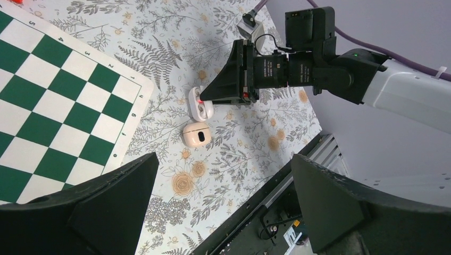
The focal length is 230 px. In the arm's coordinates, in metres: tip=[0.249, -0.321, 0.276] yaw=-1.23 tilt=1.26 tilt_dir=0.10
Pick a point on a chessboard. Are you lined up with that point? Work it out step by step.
Chessboard: pixel (74, 95)
Spot straight below the gripper: (123, 183)
Offset right in the picture ≈ -0.085 m
Offset up in the picture ≈ 0.121 m
Picture right, in the arm's axes = (cos(yaw), sin(yaw)) = (cos(-1.23), sin(-1.23)) = (0.334, -0.942)
Picture up, in the arm's axes = (-sin(yaw), cos(yaw)) = (0.942, 0.334)
Move = offset right × picture right + offset up × picture up = -0.085 × (0.334, -0.942) + 0.121 × (0.942, 0.334) = (0.086, 0.120) m
Goal = tip + move = (0.249, -0.321) + (0.086, 0.120) = (0.335, -0.201) m
Distance to move = √(0.086² + 0.120²) = 0.148 m
Lined up (within 0.02 m)? 0.148 ≥ 0.02, so no
